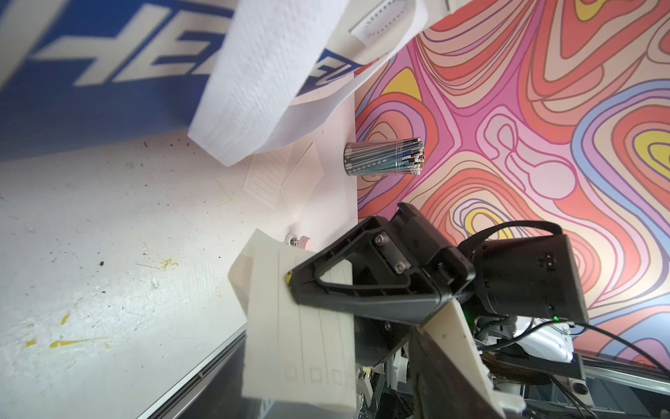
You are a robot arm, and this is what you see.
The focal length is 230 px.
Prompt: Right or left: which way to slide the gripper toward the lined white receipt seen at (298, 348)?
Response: left

